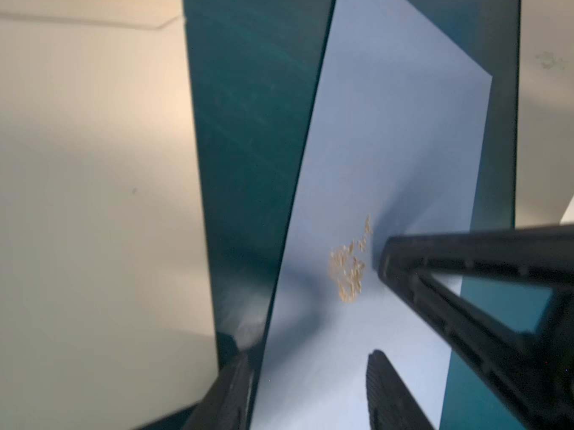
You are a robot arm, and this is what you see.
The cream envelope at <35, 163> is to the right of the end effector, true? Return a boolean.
false
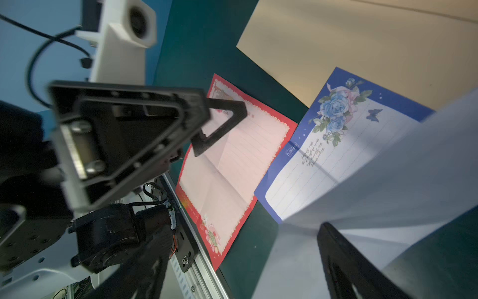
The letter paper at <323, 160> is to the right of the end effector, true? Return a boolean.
true
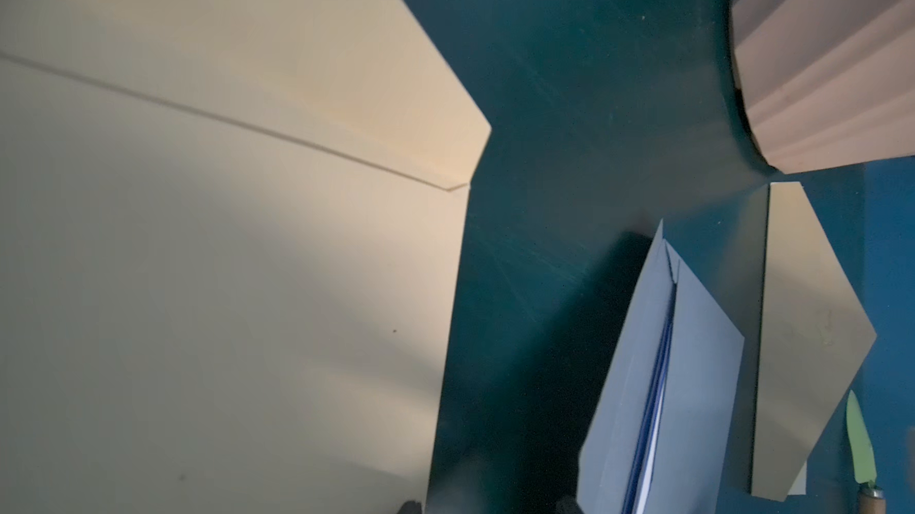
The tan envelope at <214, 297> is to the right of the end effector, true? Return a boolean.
false
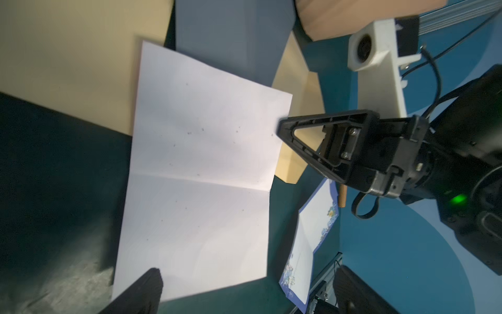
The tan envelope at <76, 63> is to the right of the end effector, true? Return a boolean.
false
